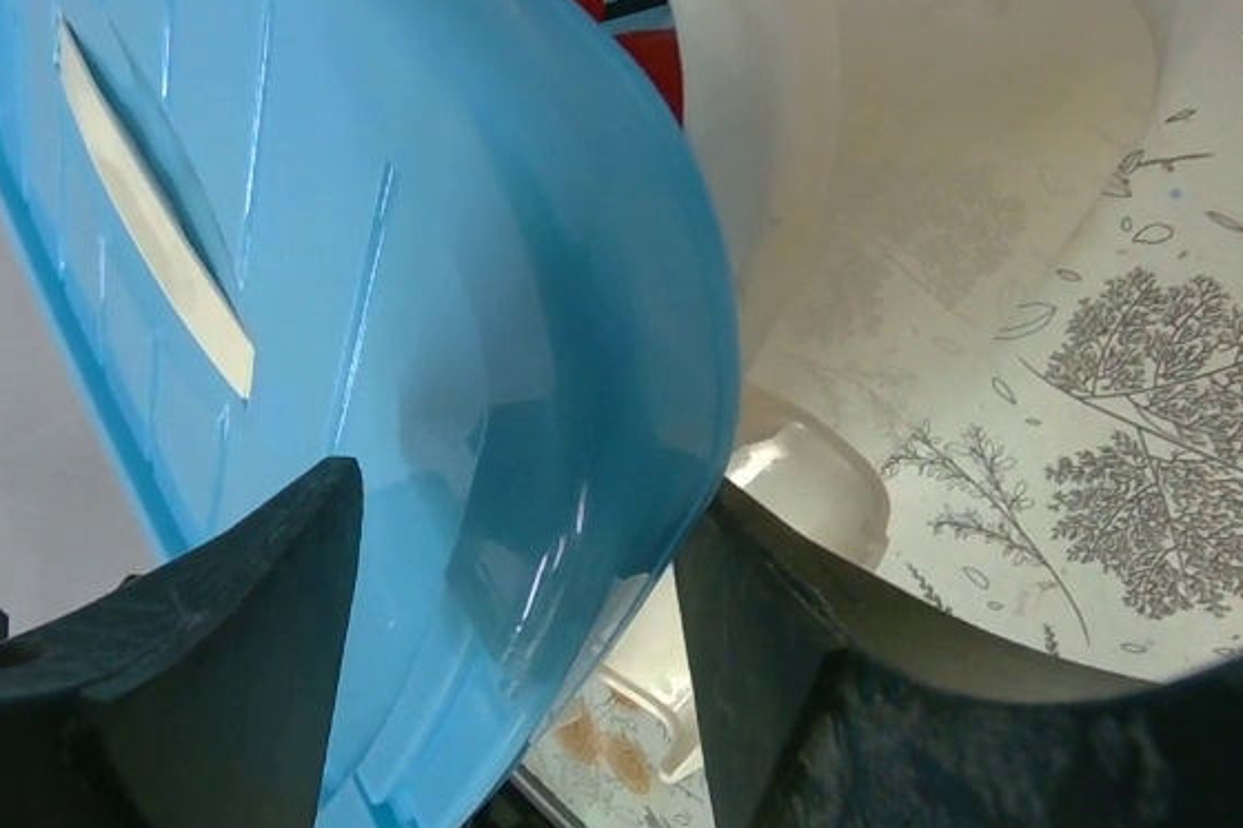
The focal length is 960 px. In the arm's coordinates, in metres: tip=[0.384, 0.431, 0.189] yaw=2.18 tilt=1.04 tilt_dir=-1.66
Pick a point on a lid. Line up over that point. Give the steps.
Lid: at (409, 140)
Where the gripper would land: (514, 479)
Gap right in the image: about -0.004 m
Gap up in the image: about 0.052 m
Image right, in the arm's axes = (cos(yaw), sin(yaw)) = (cos(2.18), sin(2.18)) = (-0.572, 0.820)
Image up, in the arm's axes = (-sin(yaw), cos(yaw)) = (-0.820, -0.572)
Move = gap right * image right + gap up * image up = -0.004 * (-0.572, 0.820) + 0.052 * (-0.820, -0.572) = (-0.040, -0.033) m
New position = tip + move = (0.384, 0.431) + (-0.040, -0.033) = (0.344, 0.398) m
Length of the move = sqrt((-0.040)^2 + (-0.033)^2) = 0.052 m
Lined up already (within 0.02 m)? 0.052 >= 0.02, so no
